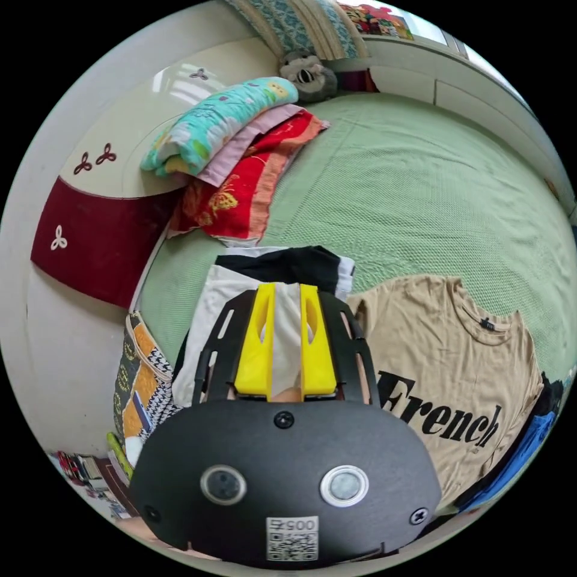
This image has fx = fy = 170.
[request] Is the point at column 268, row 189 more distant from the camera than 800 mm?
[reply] no
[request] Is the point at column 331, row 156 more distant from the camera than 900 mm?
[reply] no
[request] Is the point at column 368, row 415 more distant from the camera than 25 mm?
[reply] yes
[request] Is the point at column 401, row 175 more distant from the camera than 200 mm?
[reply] yes
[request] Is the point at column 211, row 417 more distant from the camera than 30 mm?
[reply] yes
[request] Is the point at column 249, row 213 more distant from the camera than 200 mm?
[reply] yes
